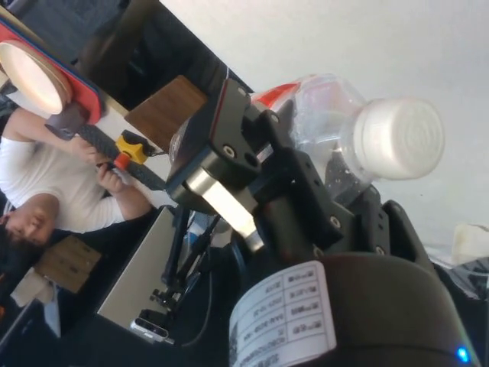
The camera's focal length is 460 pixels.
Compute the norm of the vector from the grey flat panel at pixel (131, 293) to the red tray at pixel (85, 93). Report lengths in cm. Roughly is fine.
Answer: 61 cm
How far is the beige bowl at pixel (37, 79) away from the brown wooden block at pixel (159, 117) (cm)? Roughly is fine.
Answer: 38 cm
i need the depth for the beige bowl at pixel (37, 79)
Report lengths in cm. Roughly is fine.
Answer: 126 cm
